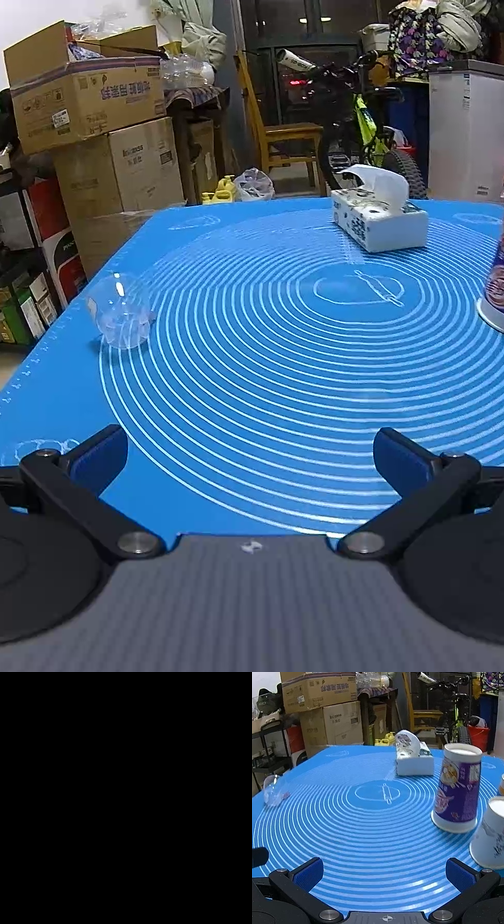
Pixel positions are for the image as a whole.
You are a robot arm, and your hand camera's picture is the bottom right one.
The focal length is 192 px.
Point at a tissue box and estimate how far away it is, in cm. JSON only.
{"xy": [414, 757], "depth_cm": 42.8}
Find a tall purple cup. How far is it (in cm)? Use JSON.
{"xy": [458, 788], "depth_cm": 25.1}
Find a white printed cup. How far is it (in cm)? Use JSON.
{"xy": [498, 831], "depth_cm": 19.7}
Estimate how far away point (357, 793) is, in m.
0.401
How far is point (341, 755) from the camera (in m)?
0.626
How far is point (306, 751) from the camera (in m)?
1.197
